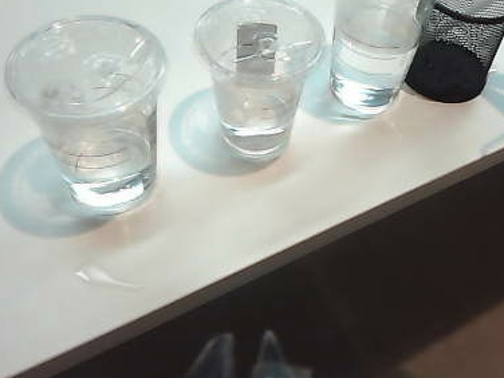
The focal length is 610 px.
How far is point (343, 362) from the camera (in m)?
1.114
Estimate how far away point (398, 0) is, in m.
0.452
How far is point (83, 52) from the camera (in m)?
0.393
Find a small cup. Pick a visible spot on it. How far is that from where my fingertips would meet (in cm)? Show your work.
Where the fingertips would meet: at (246, 360), depth ≈ 9.5 cm
Small cup: at (260, 42), depth ≈ 45.4 cm
Ahead = object depth − fingertip depth = 45.4 − 9.5 = 35.9 cm
Right of the fingertips ≈ -2.5 cm
Down from the fingertips ≈ -9.4 cm
Straight-line distance = √(ahead² + right² + down²) = √(35.9² + (-2.5)² + (-9.4)²) = 37.2 cm
